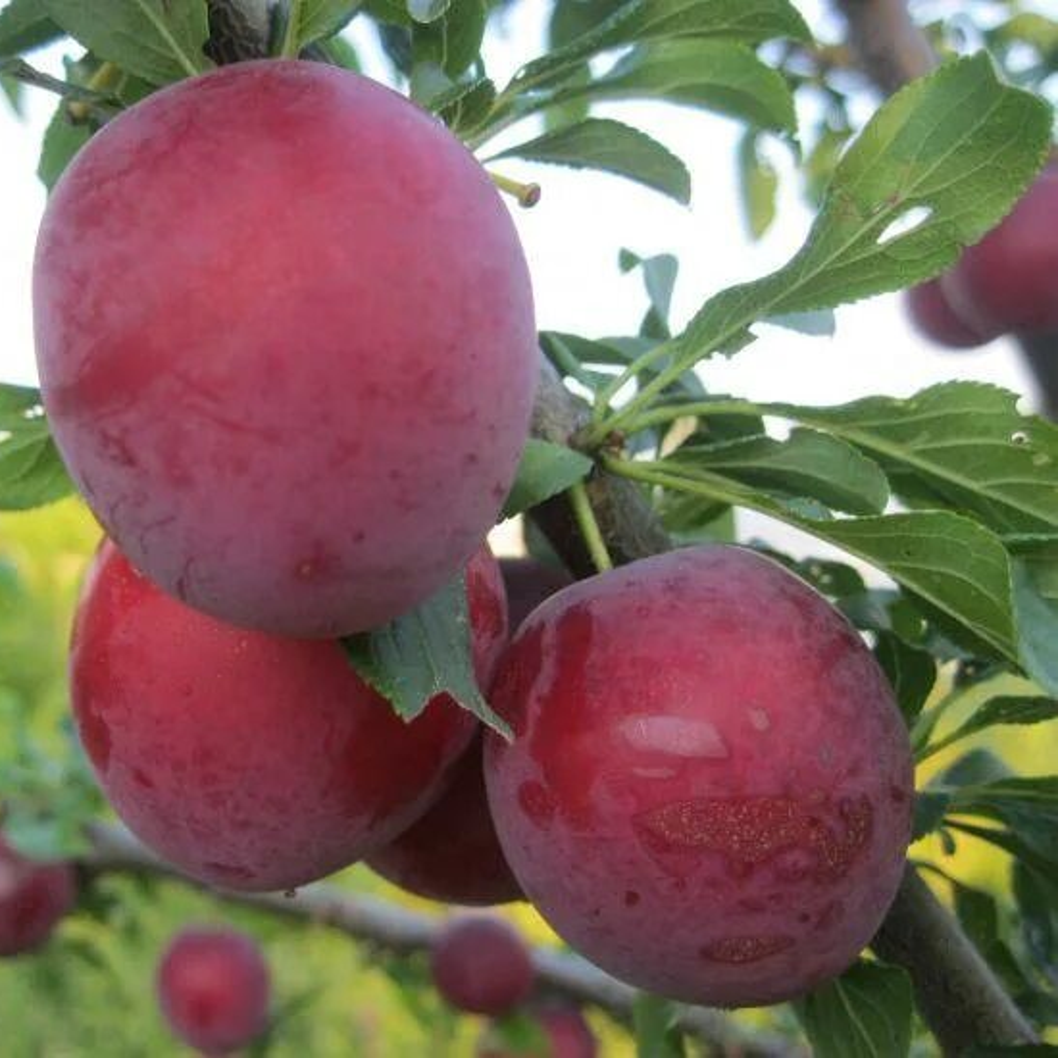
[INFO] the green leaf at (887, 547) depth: 0.185 m.
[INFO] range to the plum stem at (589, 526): 0.196 m.
